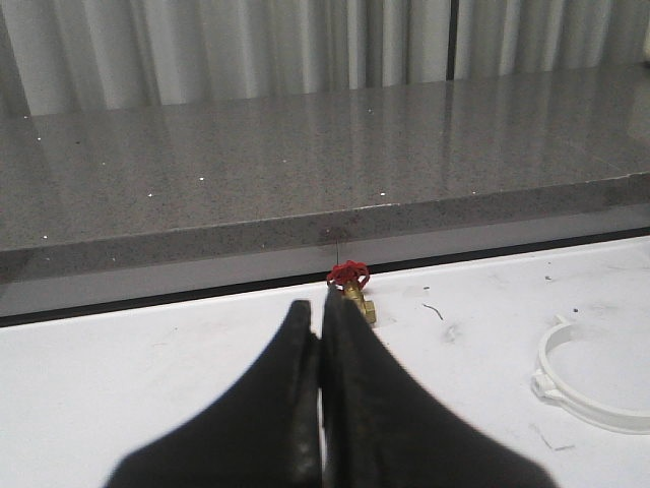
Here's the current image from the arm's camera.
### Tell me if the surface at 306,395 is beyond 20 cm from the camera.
No

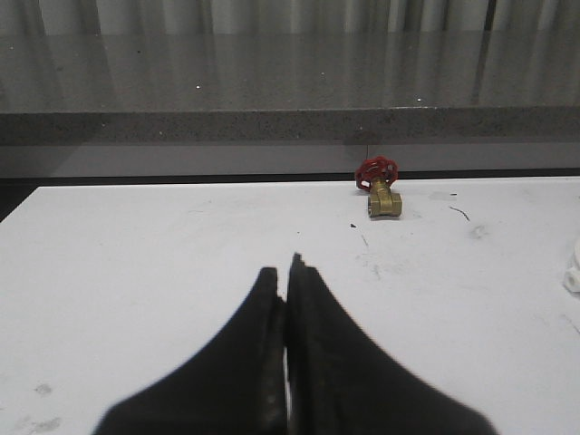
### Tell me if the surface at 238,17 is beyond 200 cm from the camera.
No

